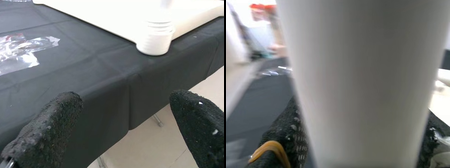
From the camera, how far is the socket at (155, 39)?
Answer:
239 mm.
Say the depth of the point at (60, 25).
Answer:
366 mm.
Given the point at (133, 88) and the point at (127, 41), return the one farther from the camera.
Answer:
The point at (127, 41).
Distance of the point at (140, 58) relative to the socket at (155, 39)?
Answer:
38 mm.
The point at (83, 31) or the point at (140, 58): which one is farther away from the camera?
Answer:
The point at (83, 31).
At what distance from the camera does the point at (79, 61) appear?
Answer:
250 mm.
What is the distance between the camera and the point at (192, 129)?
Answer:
77 mm.
